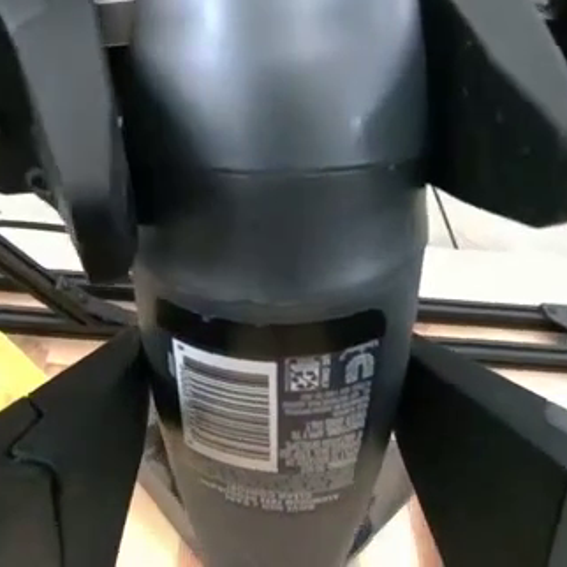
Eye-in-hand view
In my own camera frame, to point at the dark grey round-topped plastic bottle at 275,286 I have to go up.
